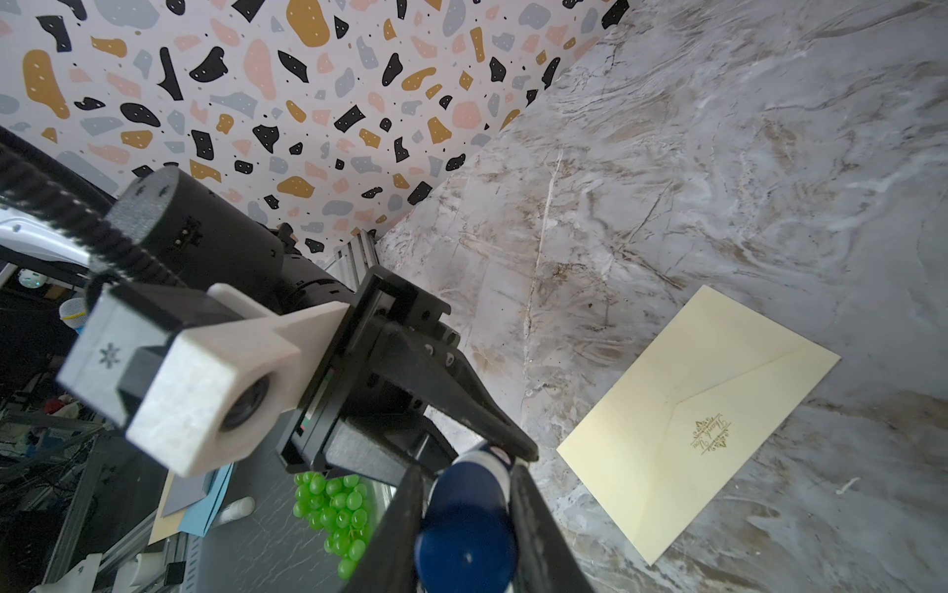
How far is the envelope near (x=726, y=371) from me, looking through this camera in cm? I'd say 30.1 cm.
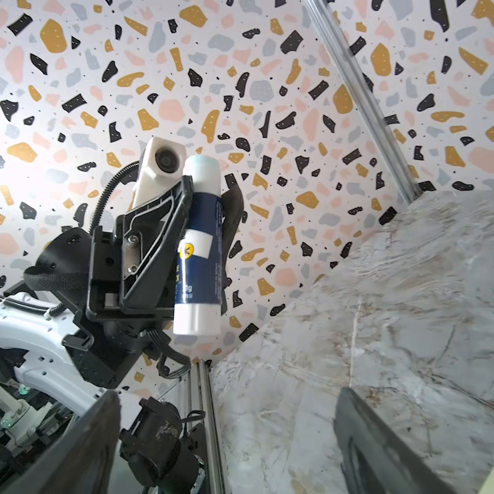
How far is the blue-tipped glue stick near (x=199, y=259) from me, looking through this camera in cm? I'd say 14.5 cm.
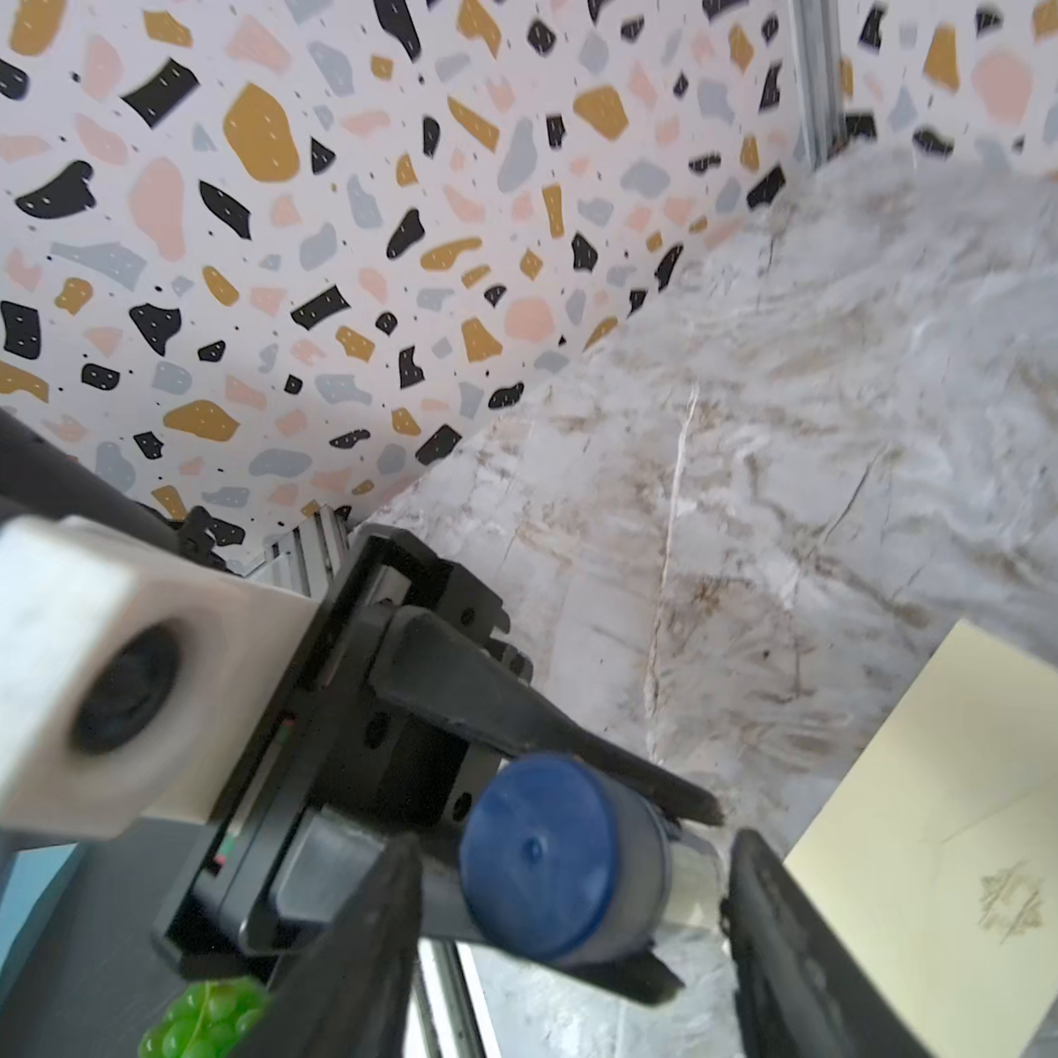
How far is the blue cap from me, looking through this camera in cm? I'd say 8.3 cm.
